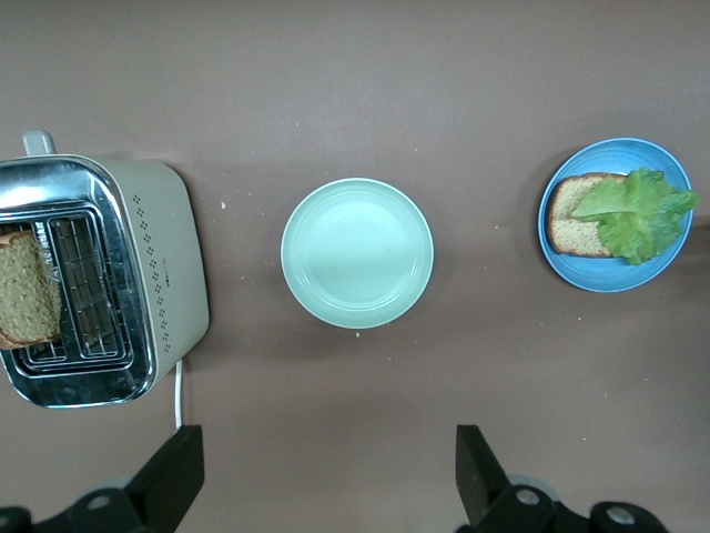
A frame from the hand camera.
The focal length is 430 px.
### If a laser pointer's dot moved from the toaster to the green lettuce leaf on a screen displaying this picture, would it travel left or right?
right

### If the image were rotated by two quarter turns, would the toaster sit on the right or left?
right

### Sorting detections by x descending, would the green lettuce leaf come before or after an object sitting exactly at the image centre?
before

